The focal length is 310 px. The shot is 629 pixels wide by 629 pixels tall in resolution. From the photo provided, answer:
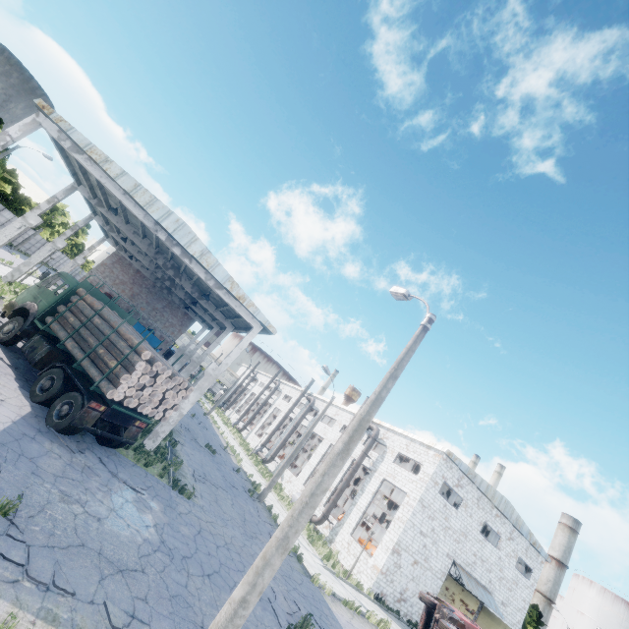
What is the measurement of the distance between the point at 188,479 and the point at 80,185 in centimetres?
1867

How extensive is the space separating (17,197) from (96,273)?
31521 mm

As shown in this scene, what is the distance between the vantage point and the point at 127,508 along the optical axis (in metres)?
9.24

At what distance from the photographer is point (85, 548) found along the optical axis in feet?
22.2

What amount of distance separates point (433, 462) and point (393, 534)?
235 inches

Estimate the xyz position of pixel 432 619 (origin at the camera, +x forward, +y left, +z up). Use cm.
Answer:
(1727, -650, -1675)

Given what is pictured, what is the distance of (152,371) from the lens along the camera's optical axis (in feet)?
36.0

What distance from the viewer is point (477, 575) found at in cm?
2603

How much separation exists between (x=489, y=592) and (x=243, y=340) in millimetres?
30409

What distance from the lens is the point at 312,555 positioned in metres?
19.5

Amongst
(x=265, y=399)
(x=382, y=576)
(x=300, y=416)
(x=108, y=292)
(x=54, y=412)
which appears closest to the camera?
(x=54, y=412)

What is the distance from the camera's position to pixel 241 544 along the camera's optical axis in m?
13.0

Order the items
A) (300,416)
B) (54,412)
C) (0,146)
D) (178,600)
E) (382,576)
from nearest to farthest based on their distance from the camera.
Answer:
(178,600) < (54,412) < (0,146) < (382,576) < (300,416)

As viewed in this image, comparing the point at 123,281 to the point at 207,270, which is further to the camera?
the point at 123,281

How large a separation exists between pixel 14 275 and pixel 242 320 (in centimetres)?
1738

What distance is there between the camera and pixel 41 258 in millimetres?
23391

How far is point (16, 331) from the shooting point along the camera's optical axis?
503 inches

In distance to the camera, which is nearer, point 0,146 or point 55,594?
point 55,594

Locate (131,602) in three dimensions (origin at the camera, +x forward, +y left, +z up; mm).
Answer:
(6398, 3729, -5869)

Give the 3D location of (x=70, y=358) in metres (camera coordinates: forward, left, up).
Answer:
(12.24, 9.51, -1.70)

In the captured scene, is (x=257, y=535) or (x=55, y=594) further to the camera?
(x=257, y=535)

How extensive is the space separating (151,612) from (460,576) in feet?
86.3

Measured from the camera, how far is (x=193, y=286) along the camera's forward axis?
73.7 feet
